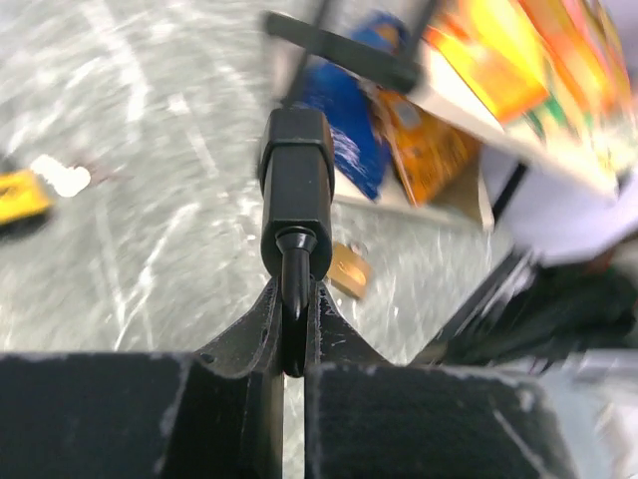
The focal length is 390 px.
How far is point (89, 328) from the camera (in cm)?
32.1
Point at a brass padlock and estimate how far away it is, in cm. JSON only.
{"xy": [349, 273], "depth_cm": 49.6}
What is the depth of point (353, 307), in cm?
50.7
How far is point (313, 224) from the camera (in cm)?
12.1
